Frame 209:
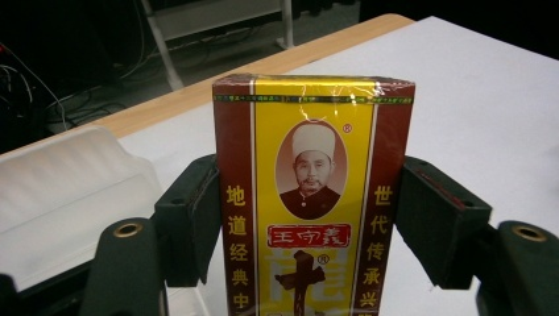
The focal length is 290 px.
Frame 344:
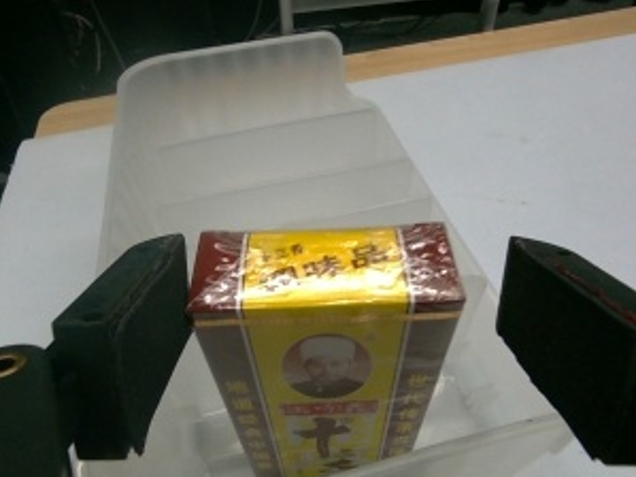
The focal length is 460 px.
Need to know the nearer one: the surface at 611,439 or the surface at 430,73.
surface at 611,439
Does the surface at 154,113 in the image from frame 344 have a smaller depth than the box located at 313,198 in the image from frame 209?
nope
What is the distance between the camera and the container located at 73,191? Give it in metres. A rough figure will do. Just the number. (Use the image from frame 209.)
0.24
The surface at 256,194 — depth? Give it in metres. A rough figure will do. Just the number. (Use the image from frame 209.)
0.09
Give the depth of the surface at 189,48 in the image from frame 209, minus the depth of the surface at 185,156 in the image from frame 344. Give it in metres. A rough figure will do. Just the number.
1.56
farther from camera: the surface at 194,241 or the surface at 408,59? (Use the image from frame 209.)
surface at 408,59
